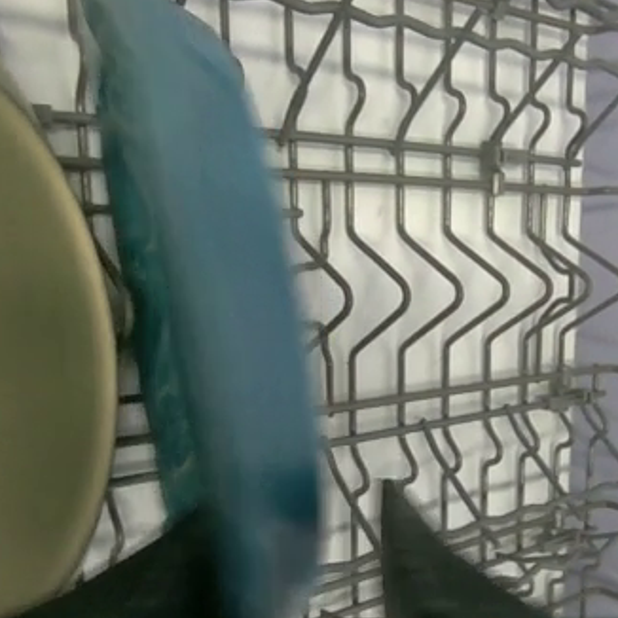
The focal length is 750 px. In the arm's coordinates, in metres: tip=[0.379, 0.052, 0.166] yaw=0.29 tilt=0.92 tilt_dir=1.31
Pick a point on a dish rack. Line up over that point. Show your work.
Dish rack: pixel (474, 114)
Spot straight below the gripper: (89, 410)
Gap right in the image ≈ 0.190 m
Gap up in the image ≈ 0.131 m
Image right, in the arm's axes = (cos(yaw), sin(yaw)) = (cos(0.29), sin(0.29)) = (0.958, 0.286)
Image up, in the arm's axes = (-sin(yaw), cos(yaw)) = (-0.286, 0.958)
Move = gap right × image right + gap up × image up = 0.190 × (0.958, 0.286) + 0.131 × (-0.286, 0.958) = (0.145, 0.180) m
Goal = tip + move = (0.379, 0.052) + (0.145, 0.180) = (0.524, 0.232) m
Length of the move = √(0.145² + 0.180²) = 0.231 m
Lined up before the move (within 0.02 m)? 0.231 ≥ 0.02, so no
